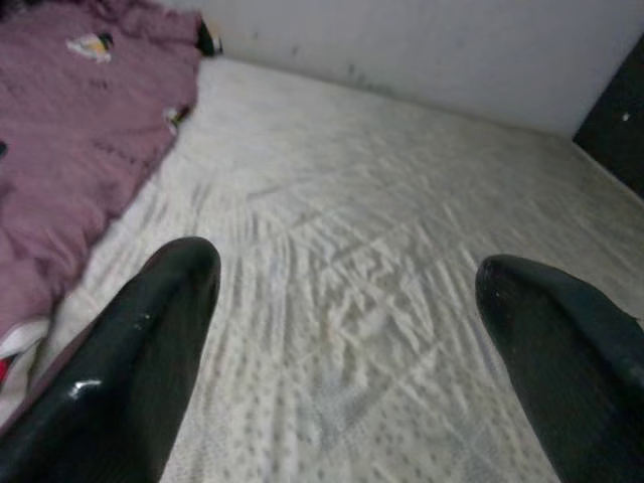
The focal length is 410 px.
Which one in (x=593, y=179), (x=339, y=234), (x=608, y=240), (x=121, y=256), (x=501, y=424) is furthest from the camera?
(x=593, y=179)

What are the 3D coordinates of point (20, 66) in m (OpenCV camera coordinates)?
(-0.589, -0.340, 0.781)

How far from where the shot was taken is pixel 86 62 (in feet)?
2.795

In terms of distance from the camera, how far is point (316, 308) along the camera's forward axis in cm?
54.0

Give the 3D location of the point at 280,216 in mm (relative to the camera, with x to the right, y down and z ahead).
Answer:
(-75, -43, 677)

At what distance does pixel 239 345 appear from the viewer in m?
0.466

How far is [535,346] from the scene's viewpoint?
0.078 m

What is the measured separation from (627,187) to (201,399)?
1360 millimetres

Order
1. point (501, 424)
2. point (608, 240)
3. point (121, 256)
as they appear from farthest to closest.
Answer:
point (608, 240) → point (121, 256) → point (501, 424)

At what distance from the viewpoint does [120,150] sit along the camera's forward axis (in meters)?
0.678

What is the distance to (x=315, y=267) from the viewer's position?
1.973 ft

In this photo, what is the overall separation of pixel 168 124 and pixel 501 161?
0.888m

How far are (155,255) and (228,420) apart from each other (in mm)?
357

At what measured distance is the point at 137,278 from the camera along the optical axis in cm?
7.9

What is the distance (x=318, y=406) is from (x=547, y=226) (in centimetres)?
72.8

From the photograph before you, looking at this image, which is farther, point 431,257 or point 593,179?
point 593,179

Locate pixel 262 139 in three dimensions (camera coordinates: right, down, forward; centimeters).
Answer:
(-13.7, -22.2, 87.4)

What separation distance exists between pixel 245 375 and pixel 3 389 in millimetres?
209

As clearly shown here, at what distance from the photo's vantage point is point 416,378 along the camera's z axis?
1.612 feet

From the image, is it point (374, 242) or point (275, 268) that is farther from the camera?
point (374, 242)

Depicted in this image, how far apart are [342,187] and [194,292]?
729 mm

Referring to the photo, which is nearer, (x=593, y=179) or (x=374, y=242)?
(x=374, y=242)

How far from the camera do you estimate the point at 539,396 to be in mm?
78
